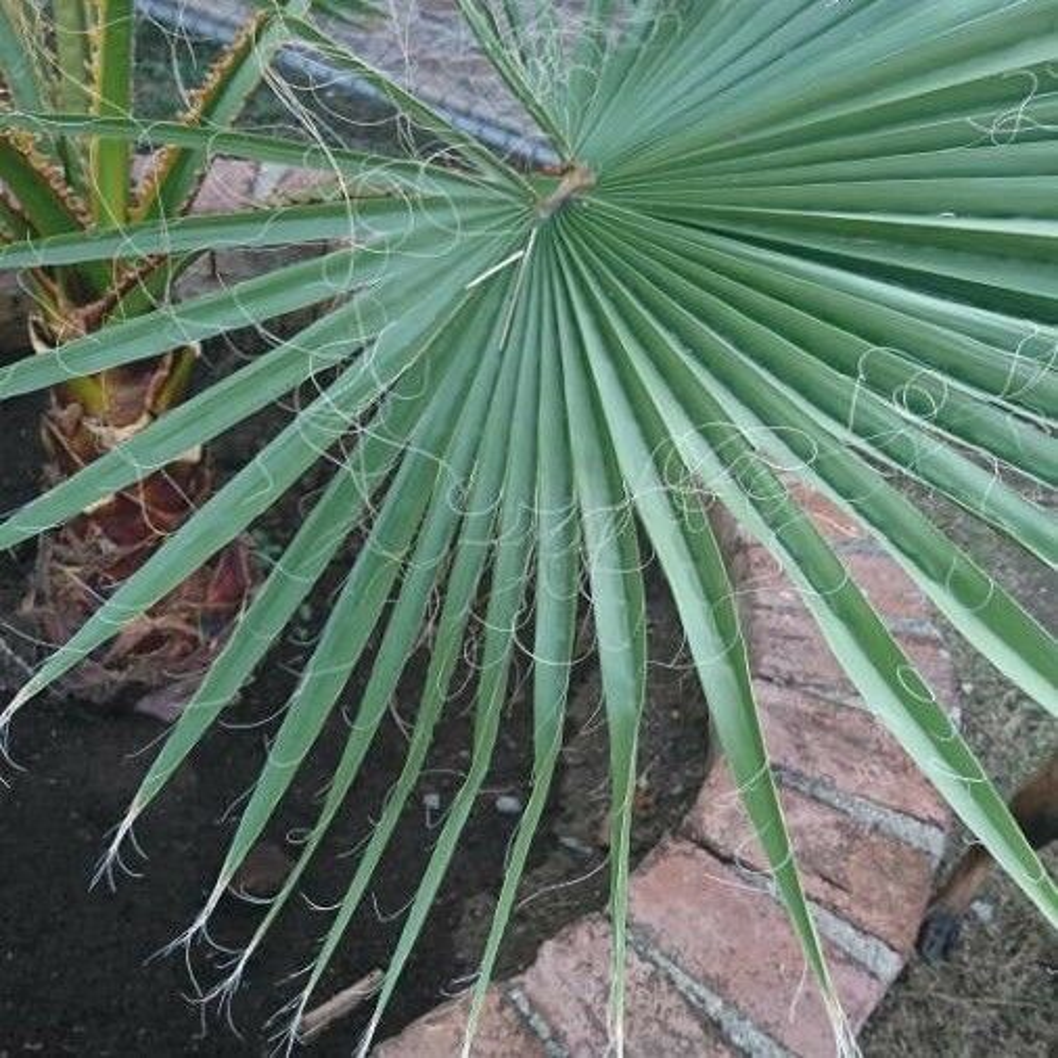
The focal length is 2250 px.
the red brick near 824,858 actual length ... 0.20 m.
distance the palm trunk near 130,544 to the red brick near 824,858 ... 0.66 m.
